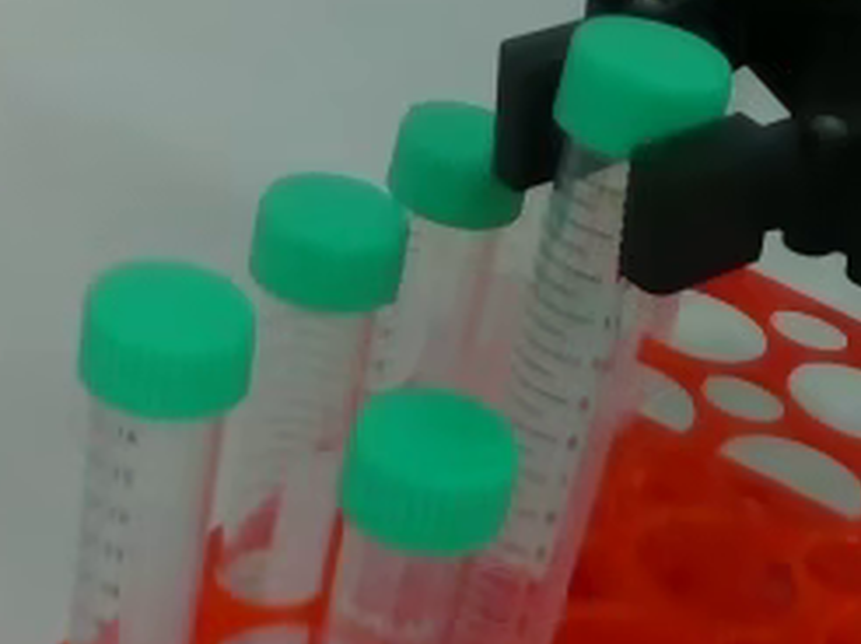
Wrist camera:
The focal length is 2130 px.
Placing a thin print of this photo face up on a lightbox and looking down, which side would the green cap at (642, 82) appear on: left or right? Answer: right
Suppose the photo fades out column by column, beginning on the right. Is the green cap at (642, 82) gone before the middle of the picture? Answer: yes
